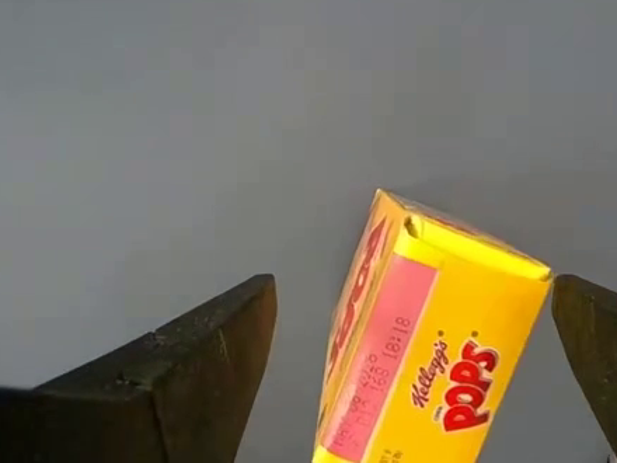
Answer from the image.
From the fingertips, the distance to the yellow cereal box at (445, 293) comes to 0.7 centimeters.
